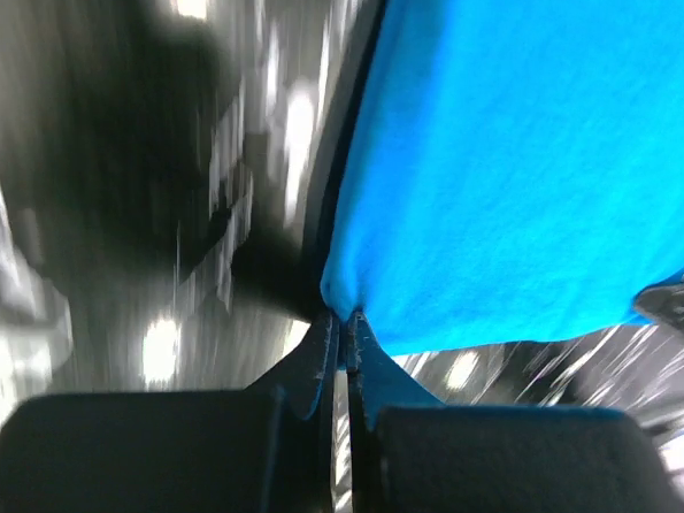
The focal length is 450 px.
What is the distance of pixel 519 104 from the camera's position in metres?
0.128

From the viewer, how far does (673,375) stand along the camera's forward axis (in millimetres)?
378

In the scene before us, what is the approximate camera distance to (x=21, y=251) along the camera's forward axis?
9.8 centimetres

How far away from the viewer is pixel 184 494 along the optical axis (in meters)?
0.034

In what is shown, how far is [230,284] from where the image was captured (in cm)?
12.7

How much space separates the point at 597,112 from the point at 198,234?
130 mm

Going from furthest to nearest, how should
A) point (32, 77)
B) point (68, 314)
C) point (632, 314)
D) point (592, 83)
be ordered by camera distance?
point (632, 314)
point (592, 83)
point (68, 314)
point (32, 77)

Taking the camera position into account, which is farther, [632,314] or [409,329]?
[632,314]

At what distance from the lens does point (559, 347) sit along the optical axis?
9.61 inches

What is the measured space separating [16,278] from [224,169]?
0.172ft

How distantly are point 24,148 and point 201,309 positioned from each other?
58 mm

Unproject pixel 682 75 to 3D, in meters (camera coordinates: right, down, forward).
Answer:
(0.115, -0.061, 0.150)

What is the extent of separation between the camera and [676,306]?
0.748 feet

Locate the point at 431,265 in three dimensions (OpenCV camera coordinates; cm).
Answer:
(3.0, 0.3, 15.2)

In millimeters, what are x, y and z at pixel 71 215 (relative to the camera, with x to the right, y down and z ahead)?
(-59, -9, 98)

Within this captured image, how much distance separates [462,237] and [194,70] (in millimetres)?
97

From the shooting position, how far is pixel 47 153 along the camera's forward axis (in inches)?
3.55

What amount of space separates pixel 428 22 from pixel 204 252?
78mm

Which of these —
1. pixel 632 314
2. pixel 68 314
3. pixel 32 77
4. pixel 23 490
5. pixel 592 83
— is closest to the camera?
pixel 23 490

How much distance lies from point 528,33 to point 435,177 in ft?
0.142

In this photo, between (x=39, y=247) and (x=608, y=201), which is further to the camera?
(x=608, y=201)

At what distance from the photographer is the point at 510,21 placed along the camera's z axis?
0.364ft
